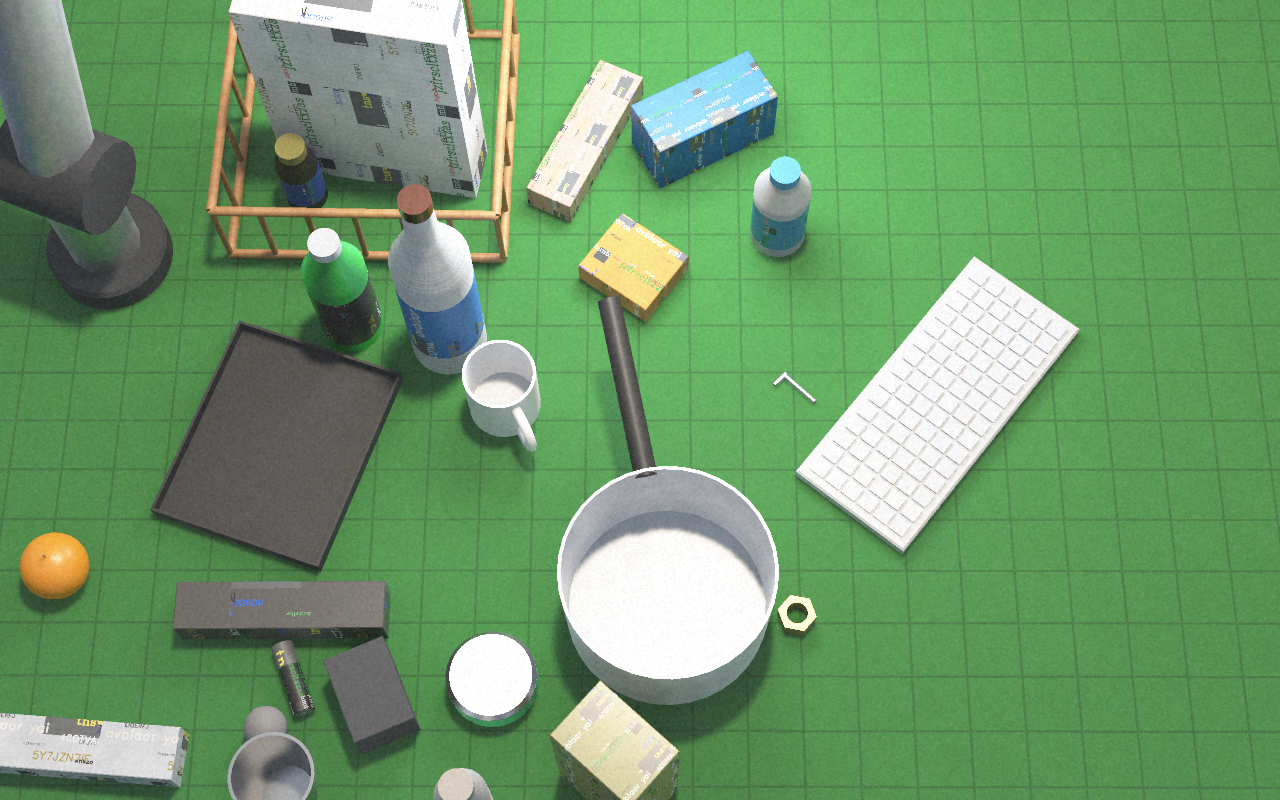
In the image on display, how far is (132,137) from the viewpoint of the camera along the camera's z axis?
6.526 feet

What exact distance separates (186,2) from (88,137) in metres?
0.388

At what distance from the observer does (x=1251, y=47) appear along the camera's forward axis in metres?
2.019

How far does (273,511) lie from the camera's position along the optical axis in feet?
5.995

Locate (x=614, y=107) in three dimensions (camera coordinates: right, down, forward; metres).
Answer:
(-0.027, -0.306, 1.957)

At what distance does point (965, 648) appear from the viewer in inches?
69.81

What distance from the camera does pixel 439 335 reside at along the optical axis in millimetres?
1794

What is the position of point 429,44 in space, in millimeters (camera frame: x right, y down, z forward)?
(-191, -322, 1691)

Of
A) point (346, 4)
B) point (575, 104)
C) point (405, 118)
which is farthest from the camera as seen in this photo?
point (575, 104)

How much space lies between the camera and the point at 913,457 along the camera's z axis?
1.828 metres

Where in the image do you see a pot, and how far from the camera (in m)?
[664,566], 1.802 m

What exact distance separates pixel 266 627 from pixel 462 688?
0.194m

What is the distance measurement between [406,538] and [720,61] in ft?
2.046

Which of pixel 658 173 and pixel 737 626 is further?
pixel 658 173

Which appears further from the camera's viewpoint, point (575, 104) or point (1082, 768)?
point (575, 104)

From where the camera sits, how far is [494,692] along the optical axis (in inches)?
67.94

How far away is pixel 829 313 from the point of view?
1.905m

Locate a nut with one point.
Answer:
(801, 605)

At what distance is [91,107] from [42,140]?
0.338m
